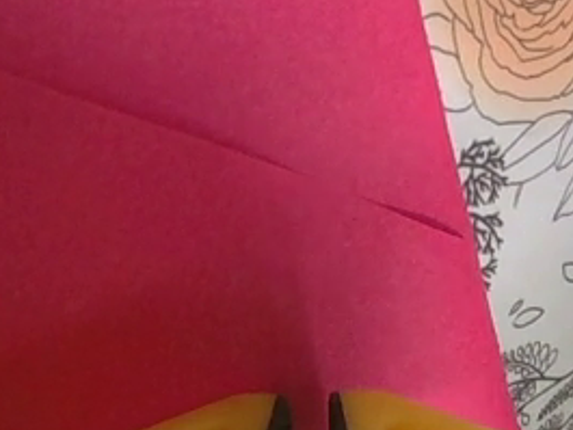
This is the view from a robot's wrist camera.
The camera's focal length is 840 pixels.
less depth (the spot at pixel (321, 44) vs the spot at pixel (498, 98)) = the spot at pixel (321, 44)
the spot at pixel (232, 312) ↔ the spot at pixel (217, 357) distance = 0.5 centimetres
the spot at pixel (297, 269) to the pink paper @ (24, 182) straight line = 3.2 centimetres
greater camera distance (the spot at pixel (448, 256), the pink paper @ (24, 182)) = the spot at pixel (448, 256)
camera-to-spot at pixel (217, 357) distance = 8.8 centimetres
the spot at pixel (327, 42) camera distance = 8.5 centimetres
the spot at pixel (297, 269) depth estimate = 9.1 centimetres
camera-to-spot at pixel (232, 312) distance = 8.8 centimetres
